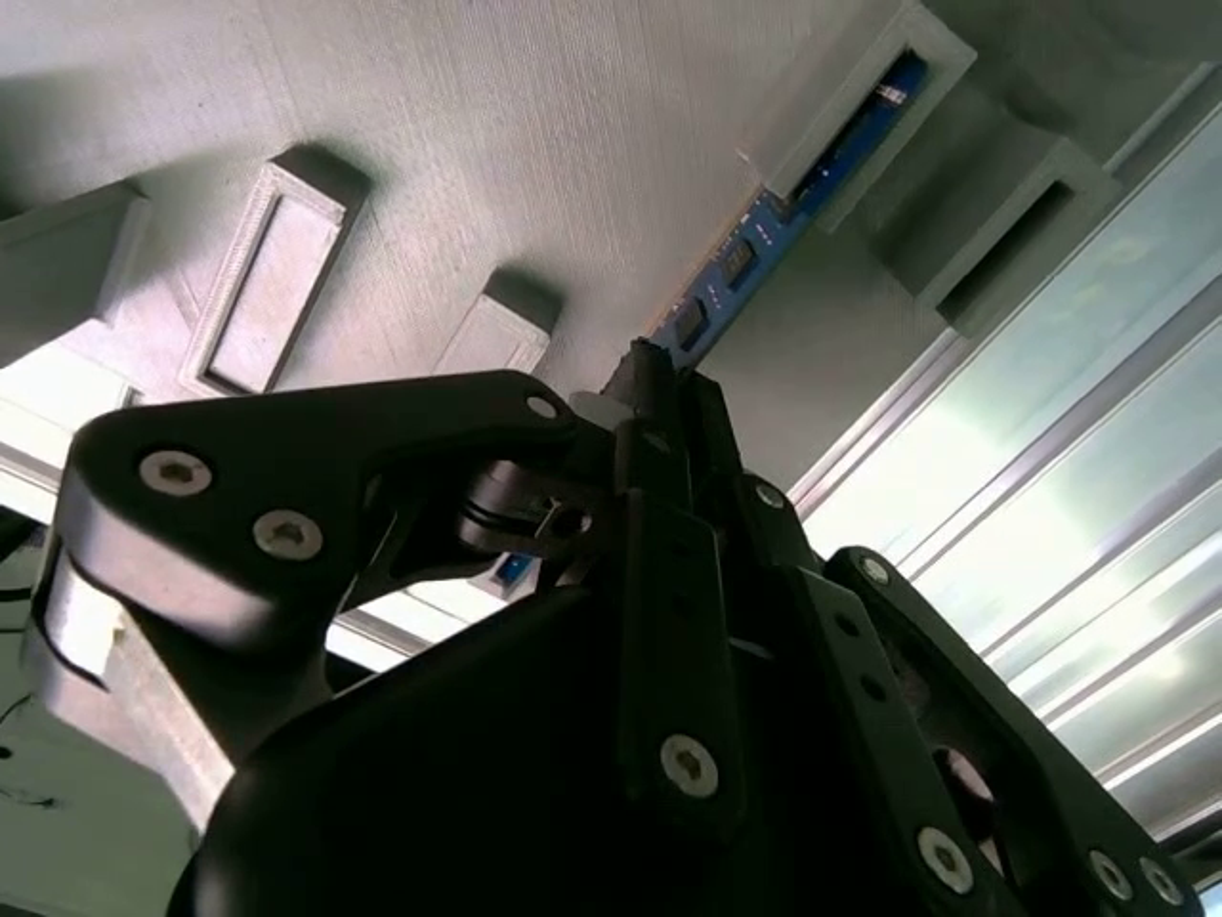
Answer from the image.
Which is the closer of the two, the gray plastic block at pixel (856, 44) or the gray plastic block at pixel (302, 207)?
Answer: gray plastic block at pixel (856, 44)
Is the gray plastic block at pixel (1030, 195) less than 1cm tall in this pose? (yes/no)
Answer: No
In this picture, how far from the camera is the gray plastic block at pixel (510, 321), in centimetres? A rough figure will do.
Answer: 16
